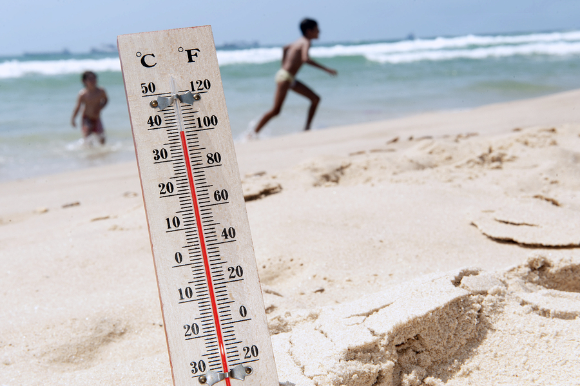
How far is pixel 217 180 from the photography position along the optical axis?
1.35m

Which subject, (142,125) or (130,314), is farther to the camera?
(130,314)

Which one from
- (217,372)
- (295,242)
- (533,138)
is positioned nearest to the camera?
(217,372)

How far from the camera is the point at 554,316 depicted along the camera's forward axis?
1.69m

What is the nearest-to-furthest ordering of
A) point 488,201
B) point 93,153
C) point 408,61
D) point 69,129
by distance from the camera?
point 488,201
point 93,153
point 69,129
point 408,61

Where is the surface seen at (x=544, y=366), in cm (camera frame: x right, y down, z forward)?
(83, 57, 152)

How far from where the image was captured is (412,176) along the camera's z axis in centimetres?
378

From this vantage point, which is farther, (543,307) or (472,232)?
(472,232)

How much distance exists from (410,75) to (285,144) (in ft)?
37.9

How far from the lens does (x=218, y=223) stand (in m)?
1.34

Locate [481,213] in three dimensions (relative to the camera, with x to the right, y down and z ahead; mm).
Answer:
(1213, 130, 2945)

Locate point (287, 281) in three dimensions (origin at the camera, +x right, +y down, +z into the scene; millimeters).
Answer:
(-12, 459, 2404)

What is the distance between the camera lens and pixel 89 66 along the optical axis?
75.1 ft

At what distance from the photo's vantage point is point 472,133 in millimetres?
5805

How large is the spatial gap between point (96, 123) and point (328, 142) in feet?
14.2

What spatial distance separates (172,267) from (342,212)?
1896 millimetres

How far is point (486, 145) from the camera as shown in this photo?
435 centimetres

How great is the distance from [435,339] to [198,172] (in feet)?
3.19

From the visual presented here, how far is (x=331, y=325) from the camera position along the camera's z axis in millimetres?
1661

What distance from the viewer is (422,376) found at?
5.06ft

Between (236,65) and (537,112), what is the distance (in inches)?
683

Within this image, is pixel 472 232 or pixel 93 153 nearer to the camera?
pixel 472 232

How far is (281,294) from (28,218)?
2.82 meters
